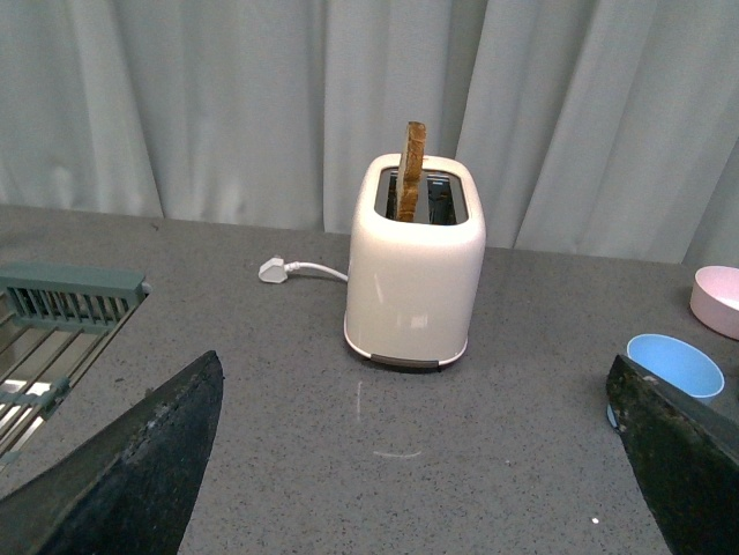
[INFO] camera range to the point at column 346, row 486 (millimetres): 381
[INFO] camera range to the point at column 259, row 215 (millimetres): 752
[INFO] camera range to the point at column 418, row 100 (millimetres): 622
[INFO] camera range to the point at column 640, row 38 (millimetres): 547
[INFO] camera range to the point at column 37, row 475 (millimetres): 375
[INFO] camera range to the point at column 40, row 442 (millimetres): 401
